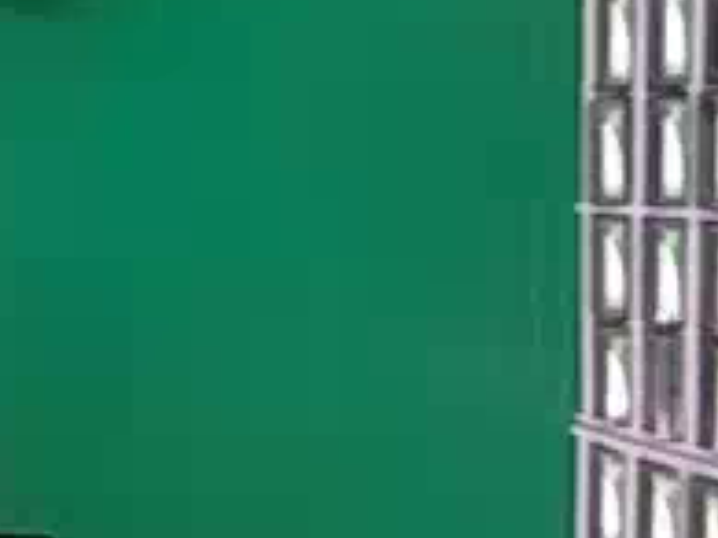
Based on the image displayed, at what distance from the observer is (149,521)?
394 millimetres

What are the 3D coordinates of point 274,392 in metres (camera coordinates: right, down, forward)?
(-0.043, 0.065, 0.431)

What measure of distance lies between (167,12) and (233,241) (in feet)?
0.374

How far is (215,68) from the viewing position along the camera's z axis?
39.7 centimetres

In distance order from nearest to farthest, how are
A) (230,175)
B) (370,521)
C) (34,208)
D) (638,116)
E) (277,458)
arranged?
(34,208), (230,175), (277,458), (370,521), (638,116)

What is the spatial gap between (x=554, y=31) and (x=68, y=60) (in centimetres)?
33.1

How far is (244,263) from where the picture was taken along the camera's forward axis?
0.415 metres

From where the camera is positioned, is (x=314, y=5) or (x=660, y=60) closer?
(x=314, y=5)

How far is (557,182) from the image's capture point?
1.827ft

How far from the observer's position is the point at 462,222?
50.9 centimetres

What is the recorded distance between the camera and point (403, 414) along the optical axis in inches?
19.32

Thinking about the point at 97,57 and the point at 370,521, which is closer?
the point at 97,57

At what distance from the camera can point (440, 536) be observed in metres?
0.517

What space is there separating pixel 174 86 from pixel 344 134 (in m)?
0.101

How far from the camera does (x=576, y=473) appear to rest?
59.4cm

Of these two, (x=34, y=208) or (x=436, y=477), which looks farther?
(x=436, y=477)

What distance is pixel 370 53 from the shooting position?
45.5 centimetres

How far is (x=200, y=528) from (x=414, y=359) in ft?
0.517

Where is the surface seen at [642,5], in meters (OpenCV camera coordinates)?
(0.190, -0.177, 0.510)

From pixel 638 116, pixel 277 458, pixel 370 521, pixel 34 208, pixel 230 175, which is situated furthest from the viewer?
pixel 638 116

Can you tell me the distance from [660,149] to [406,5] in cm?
19.3

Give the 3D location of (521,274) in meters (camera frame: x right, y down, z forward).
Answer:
(0.113, 0.004, 0.544)

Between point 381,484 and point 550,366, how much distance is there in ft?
0.528
